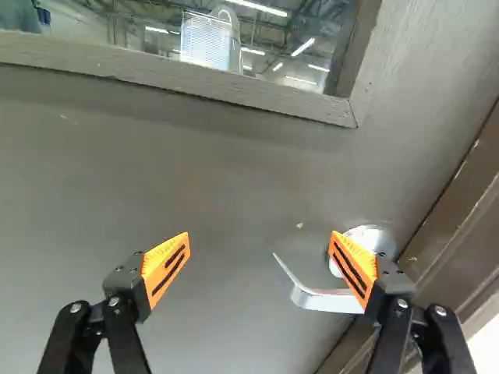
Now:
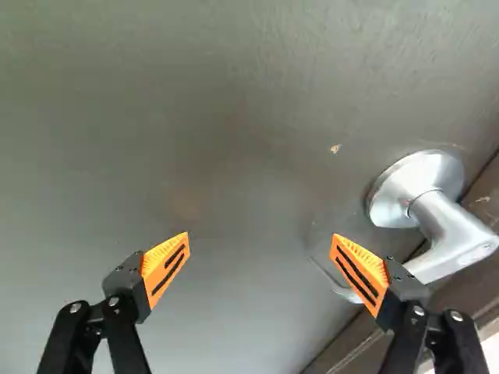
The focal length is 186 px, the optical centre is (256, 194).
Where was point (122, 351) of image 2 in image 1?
on the gripper
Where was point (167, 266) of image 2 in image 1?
on the gripper
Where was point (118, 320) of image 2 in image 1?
on the gripper
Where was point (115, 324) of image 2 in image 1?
on the gripper
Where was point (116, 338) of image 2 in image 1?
on the gripper
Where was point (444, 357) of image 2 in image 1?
on the gripper
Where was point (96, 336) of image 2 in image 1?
on the gripper
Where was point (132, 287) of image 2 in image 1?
on the gripper
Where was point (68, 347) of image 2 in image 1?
on the gripper
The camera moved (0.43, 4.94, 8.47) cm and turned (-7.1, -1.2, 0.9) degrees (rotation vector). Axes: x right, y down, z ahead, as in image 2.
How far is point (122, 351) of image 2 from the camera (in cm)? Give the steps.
Match in image 1: it moves with the camera, so can't triangulate
Estimated depth ≈ 8.1 cm
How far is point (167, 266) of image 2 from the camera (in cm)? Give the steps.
Match in image 1: it moves with the camera, so can't triangulate
Estimated depth ≈ 14.6 cm
